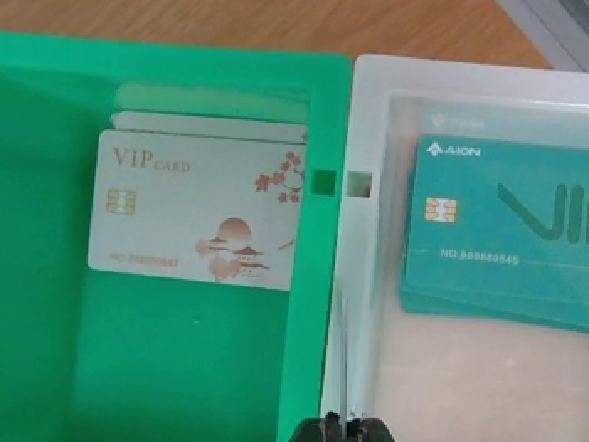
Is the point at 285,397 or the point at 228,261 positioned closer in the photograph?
the point at 285,397

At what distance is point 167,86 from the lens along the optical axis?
197 mm

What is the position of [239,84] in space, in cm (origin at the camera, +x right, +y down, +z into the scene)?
(-1.5, -3.8, 18.4)

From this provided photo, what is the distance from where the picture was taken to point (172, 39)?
0.885 feet

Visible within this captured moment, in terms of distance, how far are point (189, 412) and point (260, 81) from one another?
143mm

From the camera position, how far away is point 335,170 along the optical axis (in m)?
0.18

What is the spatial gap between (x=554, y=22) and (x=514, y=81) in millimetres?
116

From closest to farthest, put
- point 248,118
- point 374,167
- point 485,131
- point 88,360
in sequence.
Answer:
1. point 374,167
2. point 485,131
3. point 248,118
4. point 88,360

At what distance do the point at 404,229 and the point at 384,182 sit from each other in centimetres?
6.1

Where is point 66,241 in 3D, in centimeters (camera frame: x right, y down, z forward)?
(-8.6, 0.8, 25.5)

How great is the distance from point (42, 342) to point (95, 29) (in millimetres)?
127

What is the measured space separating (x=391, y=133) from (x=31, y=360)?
0.15 meters

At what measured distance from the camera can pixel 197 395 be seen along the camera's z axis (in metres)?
0.26

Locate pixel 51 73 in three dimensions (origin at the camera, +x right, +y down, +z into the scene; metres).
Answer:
(-0.071, -0.044, 0.199)

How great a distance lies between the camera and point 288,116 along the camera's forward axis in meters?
0.23

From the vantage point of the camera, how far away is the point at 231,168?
0.816 feet

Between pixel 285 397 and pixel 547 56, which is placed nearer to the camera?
pixel 285 397

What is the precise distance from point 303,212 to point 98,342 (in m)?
0.13

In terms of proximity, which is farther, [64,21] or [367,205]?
[64,21]

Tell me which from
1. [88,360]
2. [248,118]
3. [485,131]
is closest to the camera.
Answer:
[485,131]

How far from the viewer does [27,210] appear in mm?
231

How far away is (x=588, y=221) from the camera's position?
22.3 centimetres

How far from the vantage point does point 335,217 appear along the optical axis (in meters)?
0.18
